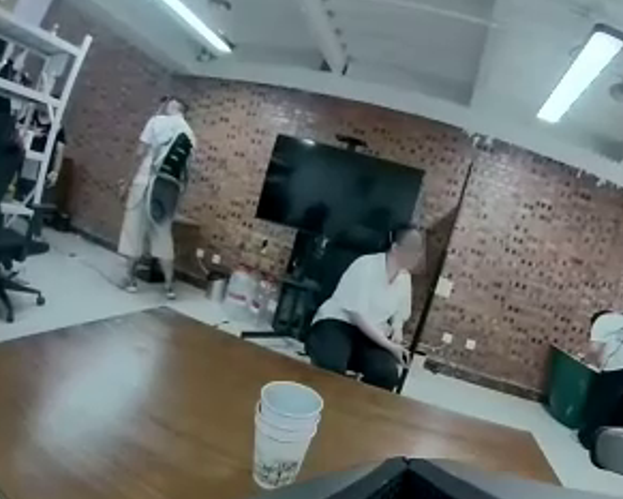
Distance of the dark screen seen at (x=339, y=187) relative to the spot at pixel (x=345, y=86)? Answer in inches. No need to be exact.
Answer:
61 inches
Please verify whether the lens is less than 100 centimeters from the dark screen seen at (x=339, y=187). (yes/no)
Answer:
no
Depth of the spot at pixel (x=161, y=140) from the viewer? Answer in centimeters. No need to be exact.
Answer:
303 centimeters
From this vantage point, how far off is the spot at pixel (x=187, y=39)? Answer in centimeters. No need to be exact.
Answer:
367 centimeters
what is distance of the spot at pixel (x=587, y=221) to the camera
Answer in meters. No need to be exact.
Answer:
2.48 meters
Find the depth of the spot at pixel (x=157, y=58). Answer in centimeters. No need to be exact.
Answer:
374 centimeters
